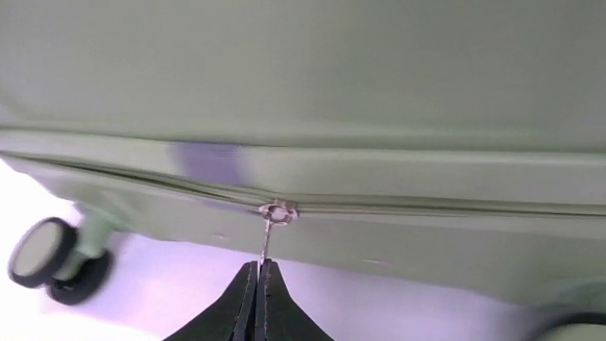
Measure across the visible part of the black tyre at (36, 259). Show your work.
Actual size ≈ 5.3 cm
Edge pixels: (19, 284), (63, 221)
Apparent size = sqrt((63 - 19)^2 + (284 - 221)^2) = 77 px
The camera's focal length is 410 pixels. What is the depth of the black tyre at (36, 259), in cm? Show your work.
Distance = focal length * actual size / apparent size = 410 * 5.3 / 77 = 28.2 cm
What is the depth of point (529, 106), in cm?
9.9
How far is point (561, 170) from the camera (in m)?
0.11
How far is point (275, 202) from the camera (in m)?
0.15
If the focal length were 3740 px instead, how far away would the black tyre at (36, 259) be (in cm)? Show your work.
Distance = focal length * actual size / apparent size = 3740 * 5.3 / 77 = 257.4 cm
